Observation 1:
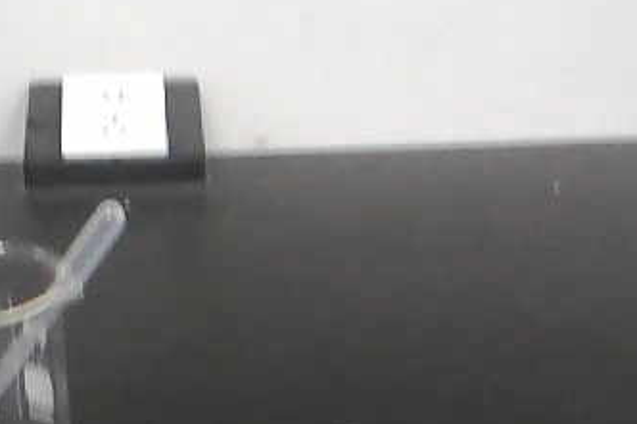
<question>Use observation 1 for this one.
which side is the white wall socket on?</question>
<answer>left</answer>
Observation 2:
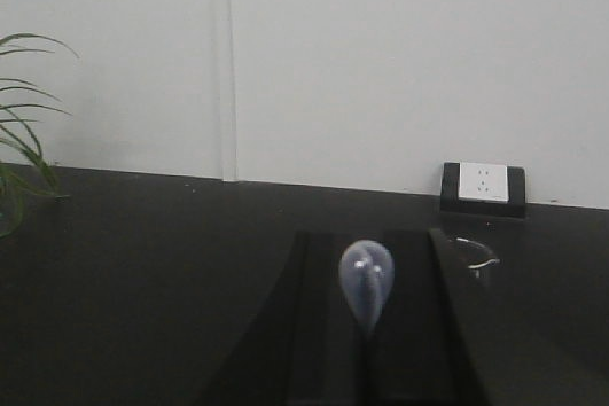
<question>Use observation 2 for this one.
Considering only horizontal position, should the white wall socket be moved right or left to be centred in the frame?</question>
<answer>left</answer>
